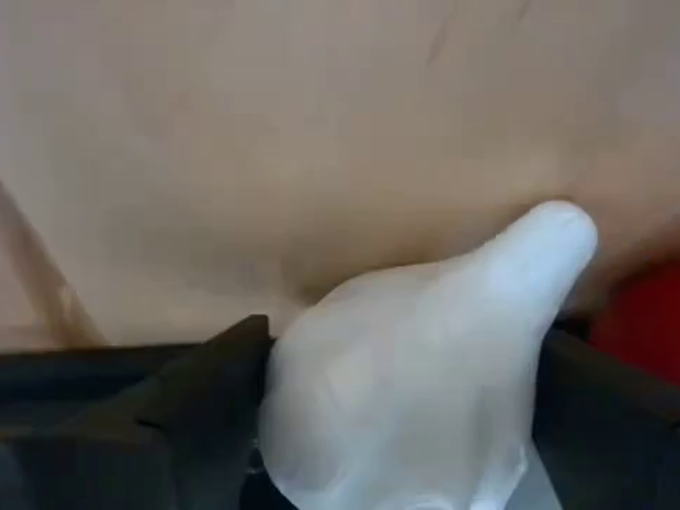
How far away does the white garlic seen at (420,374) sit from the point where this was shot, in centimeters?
About 8.3 centimeters.
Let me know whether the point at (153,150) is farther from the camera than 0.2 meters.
No.
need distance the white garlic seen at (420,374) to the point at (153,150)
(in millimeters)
About 59 millimeters.
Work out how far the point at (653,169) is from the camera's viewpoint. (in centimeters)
About 9.2 centimeters.
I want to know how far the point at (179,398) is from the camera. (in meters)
About 0.066 meters.
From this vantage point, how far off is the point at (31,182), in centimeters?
About 7.3 centimeters.
